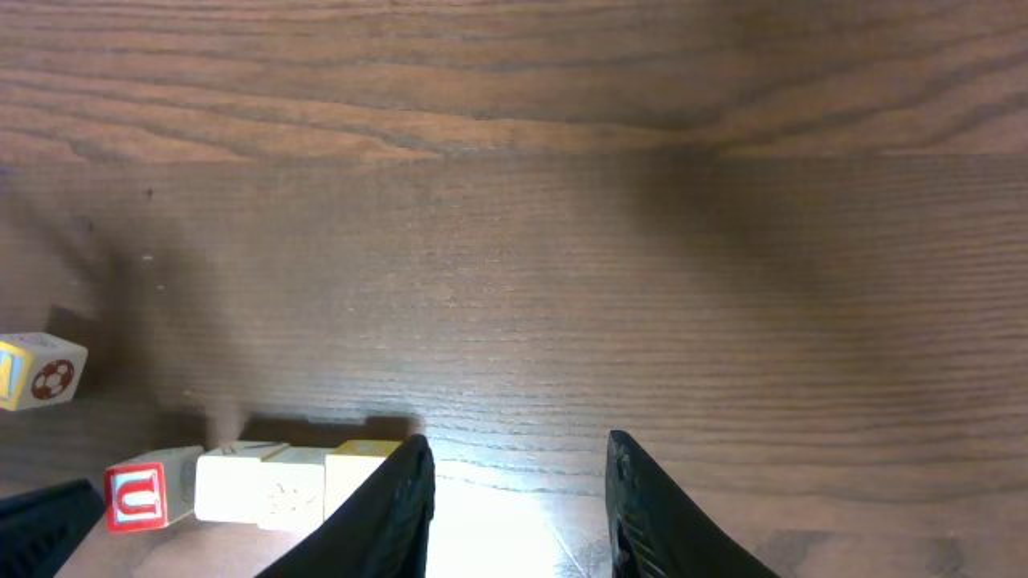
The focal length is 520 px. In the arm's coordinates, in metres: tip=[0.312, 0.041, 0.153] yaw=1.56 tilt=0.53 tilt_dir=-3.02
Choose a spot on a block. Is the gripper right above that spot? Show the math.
Block: at (40, 358)
Where the gripper would land: (534, 388)
Gap right in the picture ~ -0.240 m
Gap up in the picture ~ 0.012 m
Picture right, in the arm's axes = (cos(yaw), sin(yaw)) = (cos(1.56), sin(1.56)) = (0.011, 1.000)
Picture up, in the arm's axes = (-sin(yaw), cos(yaw)) = (-1.000, 0.011)
Move = gap right * picture right + gap up * picture up = -0.240 * (0.011, 1.000) + 0.012 * (-1.000, 0.011) = (-0.015, -0.240) m
Goal = tip + move = (0.312, 0.041) + (-0.015, -0.240) = (0.297, -0.199) m
Length of the move = sqrt((-0.015)**2 + (-0.240)**2) = 0.240 m
Lined up (within 0.02 m)? 0.240 >= 0.02, so no
